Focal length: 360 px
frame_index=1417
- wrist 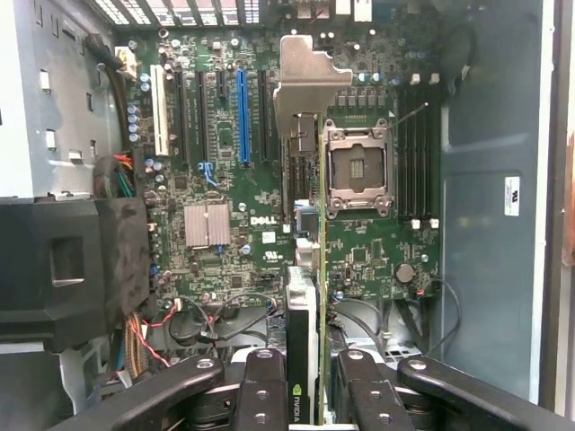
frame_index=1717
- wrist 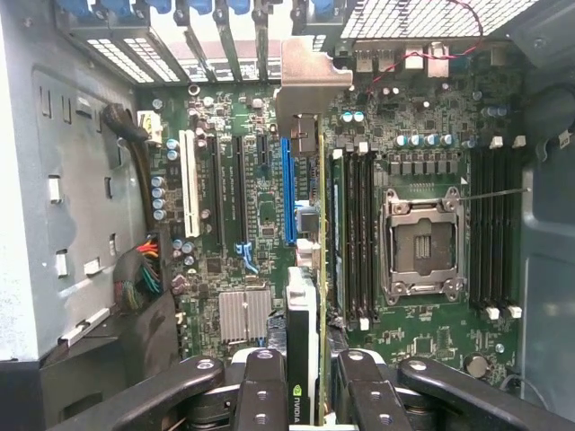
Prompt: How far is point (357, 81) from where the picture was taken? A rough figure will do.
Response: 292mm.

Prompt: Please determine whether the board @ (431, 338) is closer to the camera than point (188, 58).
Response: No.

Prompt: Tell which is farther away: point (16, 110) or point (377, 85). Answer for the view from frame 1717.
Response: Point (377, 85).

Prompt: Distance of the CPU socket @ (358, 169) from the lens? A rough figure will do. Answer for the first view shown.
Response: 369mm.

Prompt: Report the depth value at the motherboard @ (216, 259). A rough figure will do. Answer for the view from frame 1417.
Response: 370mm.

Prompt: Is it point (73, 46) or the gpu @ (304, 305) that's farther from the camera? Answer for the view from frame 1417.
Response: Point (73, 46).

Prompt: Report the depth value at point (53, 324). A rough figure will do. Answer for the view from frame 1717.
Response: 170mm.

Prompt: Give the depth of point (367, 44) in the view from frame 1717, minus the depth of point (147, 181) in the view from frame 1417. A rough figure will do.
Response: -89mm.

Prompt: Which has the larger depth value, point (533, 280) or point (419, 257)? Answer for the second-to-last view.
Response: Point (419, 257).

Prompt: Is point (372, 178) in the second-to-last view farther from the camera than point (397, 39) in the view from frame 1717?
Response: Yes.

